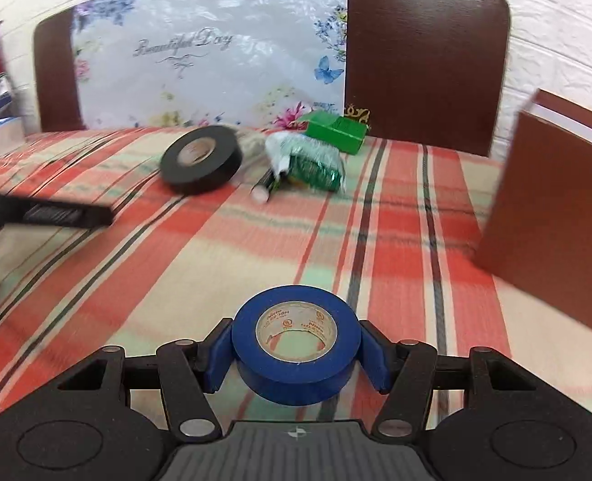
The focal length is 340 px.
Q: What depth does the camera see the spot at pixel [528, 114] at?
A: 13.2 centimeters
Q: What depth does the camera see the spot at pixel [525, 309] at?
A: 16.5 centimeters
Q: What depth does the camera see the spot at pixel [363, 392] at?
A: 12.5 centimeters
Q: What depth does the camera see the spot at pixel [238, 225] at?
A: 23.1 centimeters
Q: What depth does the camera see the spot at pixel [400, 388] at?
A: 7.0 centimeters
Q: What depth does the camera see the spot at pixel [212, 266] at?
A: 19.3 centimeters
